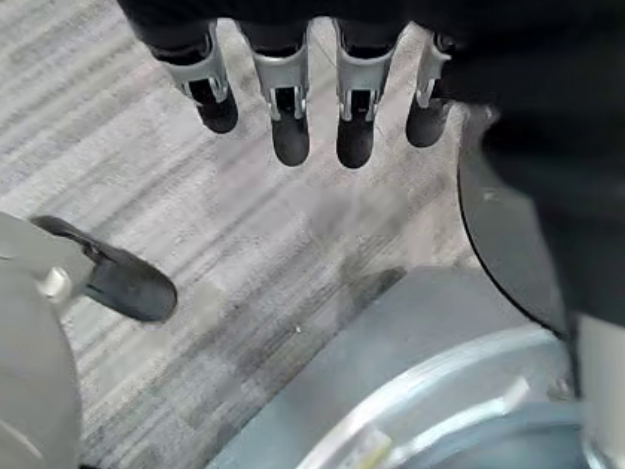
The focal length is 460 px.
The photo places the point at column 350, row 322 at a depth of 60.5cm.
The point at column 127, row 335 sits 53.9cm from the camera.
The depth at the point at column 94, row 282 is 48.9cm.
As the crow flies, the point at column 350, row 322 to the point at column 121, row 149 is 35.0cm.
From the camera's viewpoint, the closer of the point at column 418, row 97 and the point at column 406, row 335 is the point at column 418, row 97.
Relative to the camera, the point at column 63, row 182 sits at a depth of 53.3cm.
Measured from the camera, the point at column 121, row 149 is 54.5cm away.
